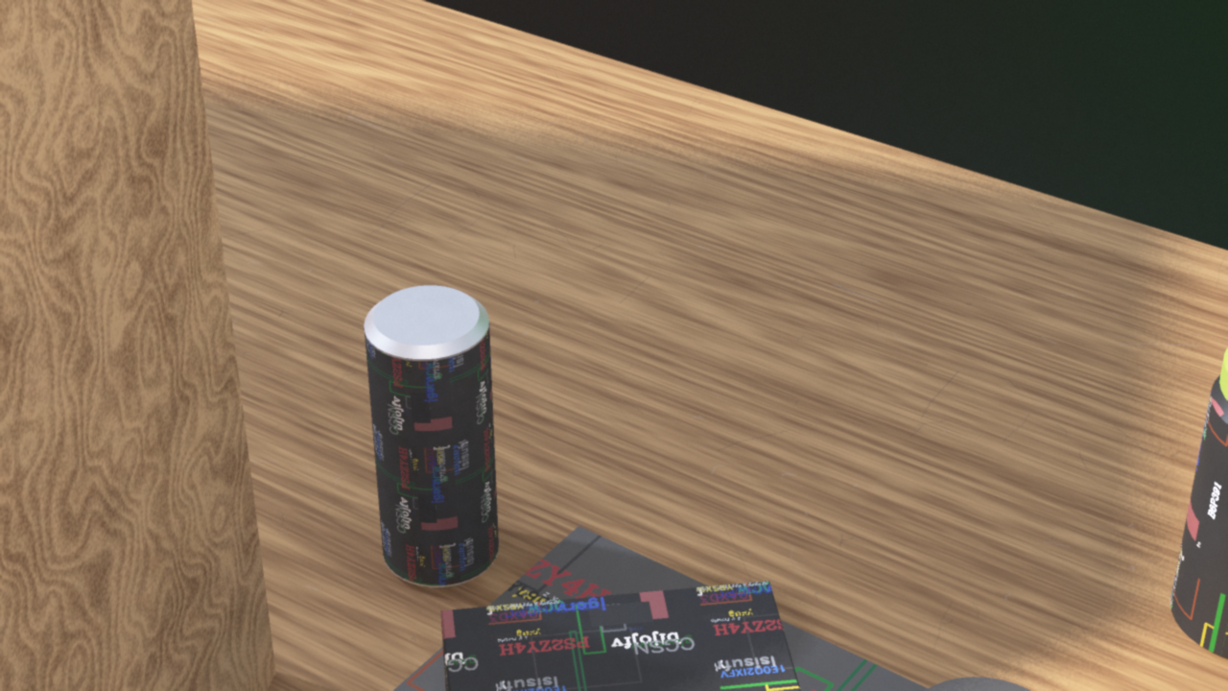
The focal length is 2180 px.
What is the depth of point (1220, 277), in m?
1.19
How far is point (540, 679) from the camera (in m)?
0.83
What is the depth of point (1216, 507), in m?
0.91
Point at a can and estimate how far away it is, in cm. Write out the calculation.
Location: (433, 435)
Opposite edges: (423, 286), (448, 587)
Size in pixels = sqrt((448 - 423)^2 + (587 - 286)^2) = 302 px
True size: about 13.9 cm
Distance = focal length * true size / size in pixels = 2180 * 13.9 / 302 = 100.3 cm
